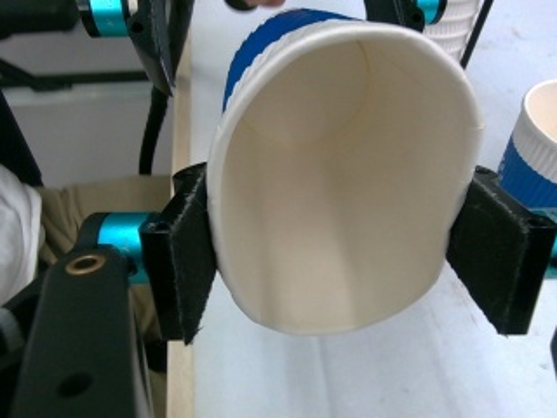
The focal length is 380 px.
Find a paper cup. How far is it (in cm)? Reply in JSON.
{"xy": [348, 136], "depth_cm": 15.6}
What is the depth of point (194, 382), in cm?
20.3
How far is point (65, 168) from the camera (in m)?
1.17
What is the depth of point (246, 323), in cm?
22.5
